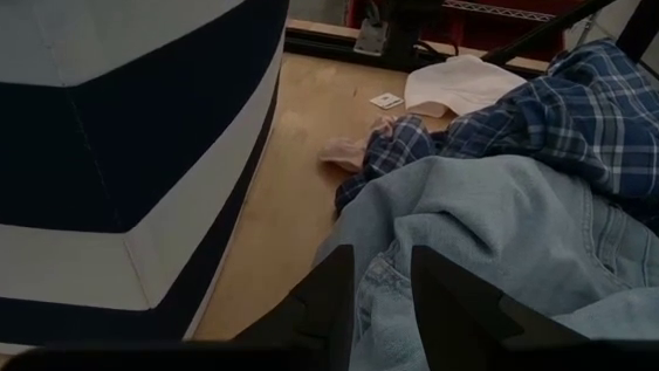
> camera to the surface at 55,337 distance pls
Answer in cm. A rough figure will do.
Roughly 23 cm.
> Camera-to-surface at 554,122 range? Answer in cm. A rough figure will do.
Roughly 31 cm.
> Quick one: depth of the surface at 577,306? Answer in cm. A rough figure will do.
Roughly 26 cm.
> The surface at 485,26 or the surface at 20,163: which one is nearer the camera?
The surface at 20,163.
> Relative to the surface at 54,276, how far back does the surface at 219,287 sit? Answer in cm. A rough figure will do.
Roughly 14 cm.
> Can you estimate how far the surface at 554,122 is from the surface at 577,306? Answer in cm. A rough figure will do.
Roughly 15 cm.
